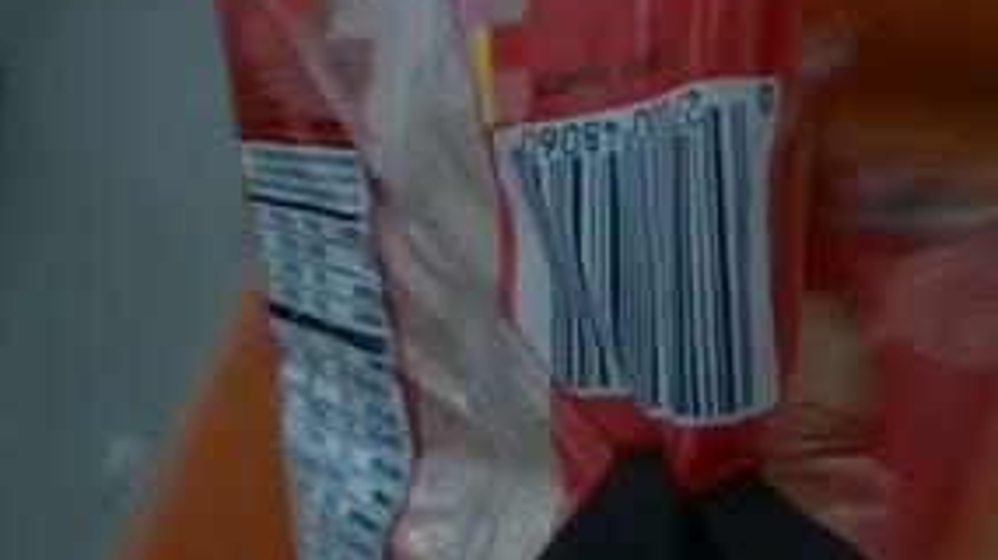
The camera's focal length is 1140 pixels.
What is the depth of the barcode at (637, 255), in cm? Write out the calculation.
Physical span ≈ 2.7 cm
Opposite edges: (637, 110), (637, 400)
Span in pixels = 400 − 110 = 290 px
Distance = focal length × physical span ÷ span in pixels = 1140 × 2.7 ÷ 290 = 10.6 cm
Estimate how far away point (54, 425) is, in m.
1.70
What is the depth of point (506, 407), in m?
0.13
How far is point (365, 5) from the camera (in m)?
0.14
